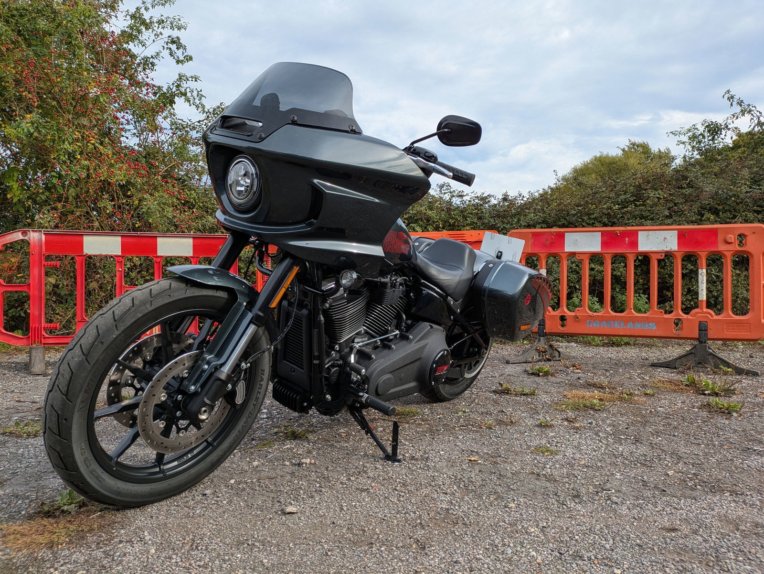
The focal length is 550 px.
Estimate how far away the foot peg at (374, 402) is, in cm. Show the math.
Edge pixels: (347, 389), (395, 412)
True size ≈ 19.1 cm
Size in the image = √((395 - 347)² + (412 - 389)²) = 53 px
Depth = focal length × true size / size in the image = 550 × 19.1 / 53 = 198.2 cm
